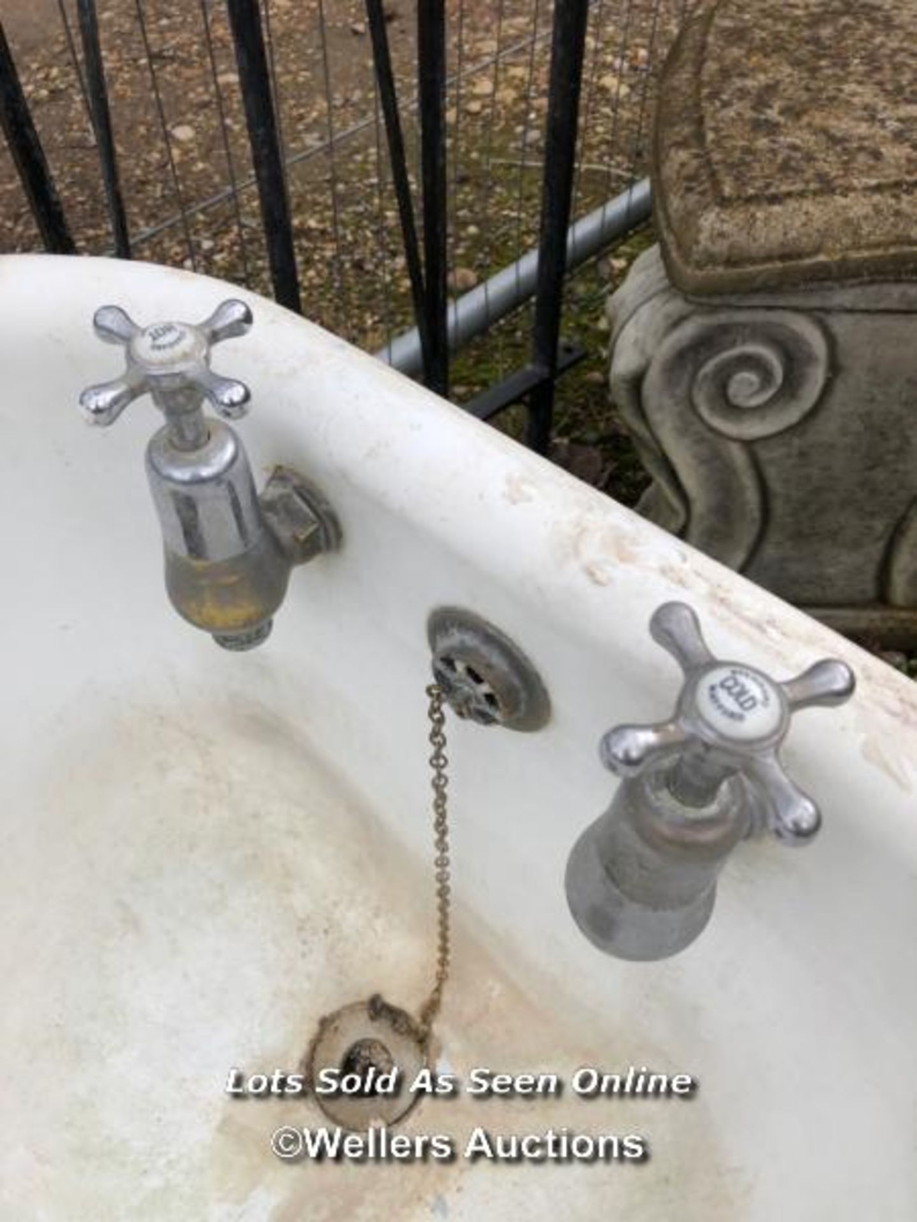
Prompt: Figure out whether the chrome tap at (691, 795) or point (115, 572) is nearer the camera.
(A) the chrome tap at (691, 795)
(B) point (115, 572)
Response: A

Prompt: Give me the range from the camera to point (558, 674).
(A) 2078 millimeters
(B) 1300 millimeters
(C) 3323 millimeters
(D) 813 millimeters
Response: D

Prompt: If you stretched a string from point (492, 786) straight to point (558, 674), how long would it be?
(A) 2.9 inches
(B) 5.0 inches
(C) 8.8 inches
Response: B

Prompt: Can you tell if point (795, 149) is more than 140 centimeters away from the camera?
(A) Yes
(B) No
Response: B

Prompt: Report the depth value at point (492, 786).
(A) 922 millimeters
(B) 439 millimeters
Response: A

